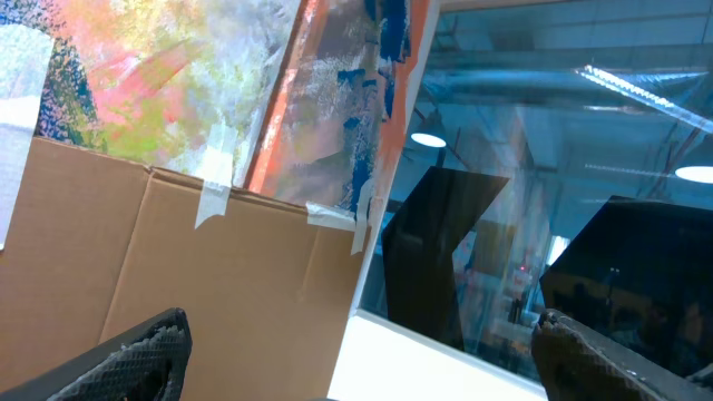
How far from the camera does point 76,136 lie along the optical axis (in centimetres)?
41.0

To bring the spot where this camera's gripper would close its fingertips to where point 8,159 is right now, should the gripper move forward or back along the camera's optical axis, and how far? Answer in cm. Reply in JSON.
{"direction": "forward", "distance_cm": 26.9}

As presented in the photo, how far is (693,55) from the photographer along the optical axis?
0.71 meters

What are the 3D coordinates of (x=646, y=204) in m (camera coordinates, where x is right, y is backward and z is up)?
(0.568, -0.707, -0.006)

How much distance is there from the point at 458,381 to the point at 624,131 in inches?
25.66

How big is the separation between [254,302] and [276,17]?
499mm

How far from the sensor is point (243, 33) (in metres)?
0.55

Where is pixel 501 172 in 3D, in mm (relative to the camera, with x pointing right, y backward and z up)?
(336, -850, 69)

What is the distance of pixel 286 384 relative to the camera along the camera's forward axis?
0.79 metres

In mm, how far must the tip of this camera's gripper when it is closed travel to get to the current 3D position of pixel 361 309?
919

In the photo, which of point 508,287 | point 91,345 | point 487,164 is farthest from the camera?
point 487,164

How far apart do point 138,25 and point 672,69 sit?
942mm

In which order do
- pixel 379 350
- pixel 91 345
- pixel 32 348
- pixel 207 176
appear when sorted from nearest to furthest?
pixel 32 348
pixel 91 345
pixel 207 176
pixel 379 350

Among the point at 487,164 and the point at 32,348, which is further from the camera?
the point at 487,164

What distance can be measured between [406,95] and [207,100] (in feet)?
1.87

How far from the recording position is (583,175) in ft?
2.52

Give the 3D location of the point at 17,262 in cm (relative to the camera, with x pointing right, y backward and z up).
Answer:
(-36.5, -38.2, -6.5)

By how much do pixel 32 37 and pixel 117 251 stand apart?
0.824ft

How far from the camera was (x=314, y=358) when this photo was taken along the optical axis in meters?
0.85

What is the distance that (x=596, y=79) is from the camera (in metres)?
0.78

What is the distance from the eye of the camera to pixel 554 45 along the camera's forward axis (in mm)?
828

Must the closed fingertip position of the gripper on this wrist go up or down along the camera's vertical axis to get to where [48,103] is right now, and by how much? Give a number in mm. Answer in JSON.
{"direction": "up", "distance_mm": 140}

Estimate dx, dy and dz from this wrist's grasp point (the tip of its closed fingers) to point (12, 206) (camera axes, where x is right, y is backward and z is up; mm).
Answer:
(-358, -276, 28)

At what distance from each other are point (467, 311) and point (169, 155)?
2.292ft

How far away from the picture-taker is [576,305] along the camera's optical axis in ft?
2.42

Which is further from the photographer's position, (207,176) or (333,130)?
(333,130)

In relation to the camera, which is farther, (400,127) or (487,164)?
(400,127)
